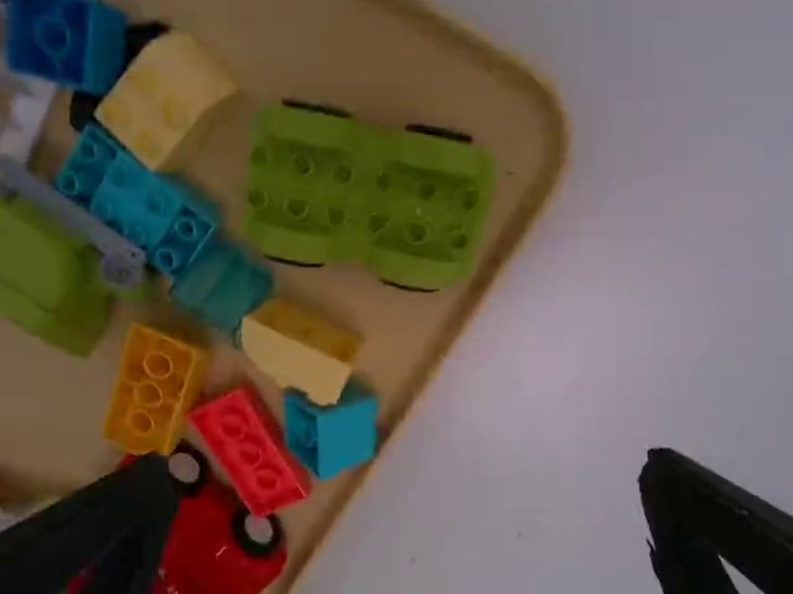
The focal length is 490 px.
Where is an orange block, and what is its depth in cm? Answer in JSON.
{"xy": [154, 390], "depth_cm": 21.7}
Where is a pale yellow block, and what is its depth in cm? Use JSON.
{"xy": [165, 99], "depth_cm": 18.3}
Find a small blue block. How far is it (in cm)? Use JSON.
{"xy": [331, 431], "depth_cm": 20.7}
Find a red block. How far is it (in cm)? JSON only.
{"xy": [248, 447], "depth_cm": 23.1}
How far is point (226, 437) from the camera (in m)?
0.23
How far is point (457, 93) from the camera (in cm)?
19.0
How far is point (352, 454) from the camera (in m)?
0.22
